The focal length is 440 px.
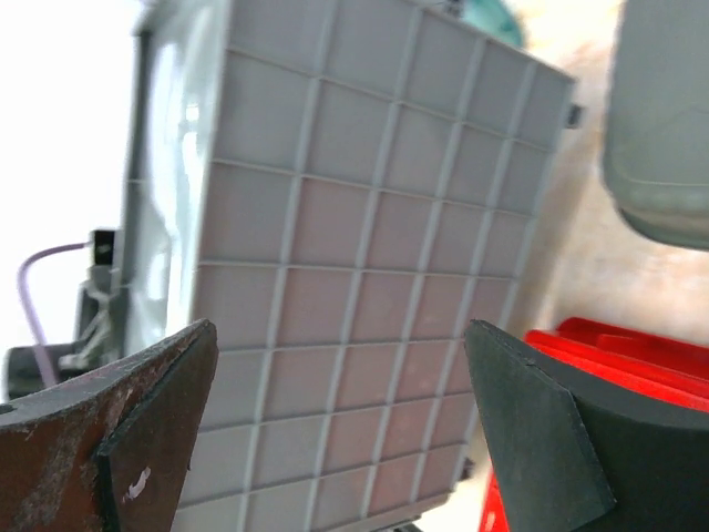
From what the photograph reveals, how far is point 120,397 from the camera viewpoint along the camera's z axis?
8.5cm

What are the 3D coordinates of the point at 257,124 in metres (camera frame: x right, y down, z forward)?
(-0.047, -0.070, 0.208)

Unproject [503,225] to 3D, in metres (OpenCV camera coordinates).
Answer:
(0.107, -0.032, 0.311)

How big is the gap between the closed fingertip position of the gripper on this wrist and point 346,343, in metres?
0.123

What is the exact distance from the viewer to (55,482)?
0.067 metres

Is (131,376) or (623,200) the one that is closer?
(131,376)

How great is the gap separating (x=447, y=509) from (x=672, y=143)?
1.351ft

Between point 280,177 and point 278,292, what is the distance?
61mm

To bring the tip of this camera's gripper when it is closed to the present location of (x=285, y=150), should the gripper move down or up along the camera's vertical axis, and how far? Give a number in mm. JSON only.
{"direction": "up", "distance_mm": 80}

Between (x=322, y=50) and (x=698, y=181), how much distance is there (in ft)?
0.808

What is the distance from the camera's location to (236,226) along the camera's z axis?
8.47 inches

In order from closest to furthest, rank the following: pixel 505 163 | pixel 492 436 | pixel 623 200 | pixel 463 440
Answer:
pixel 492 436 → pixel 505 163 → pixel 623 200 → pixel 463 440

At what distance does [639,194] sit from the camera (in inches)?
11.99

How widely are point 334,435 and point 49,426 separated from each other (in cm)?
24.1

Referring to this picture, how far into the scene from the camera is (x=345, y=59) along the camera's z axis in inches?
8.69

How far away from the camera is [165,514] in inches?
4.18

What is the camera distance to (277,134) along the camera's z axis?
21.4 cm

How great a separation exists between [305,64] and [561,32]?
37.7cm

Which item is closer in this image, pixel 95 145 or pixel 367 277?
pixel 367 277

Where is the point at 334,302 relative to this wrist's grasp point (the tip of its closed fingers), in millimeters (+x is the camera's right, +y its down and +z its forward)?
(-8, -1, 108)

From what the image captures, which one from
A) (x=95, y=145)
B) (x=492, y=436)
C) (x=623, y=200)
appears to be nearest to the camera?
(x=492, y=436)

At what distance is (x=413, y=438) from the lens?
0.331 meters

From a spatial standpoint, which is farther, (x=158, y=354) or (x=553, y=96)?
(x=553, y=96)

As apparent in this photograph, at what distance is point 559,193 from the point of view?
16.72 inches

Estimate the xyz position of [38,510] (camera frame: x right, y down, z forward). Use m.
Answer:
(-0.048, 0.036, 0.065)

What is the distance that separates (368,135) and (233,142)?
75 millimetres

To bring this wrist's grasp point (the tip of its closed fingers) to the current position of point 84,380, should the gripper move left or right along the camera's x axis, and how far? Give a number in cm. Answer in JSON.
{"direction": "left", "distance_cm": 5.3}
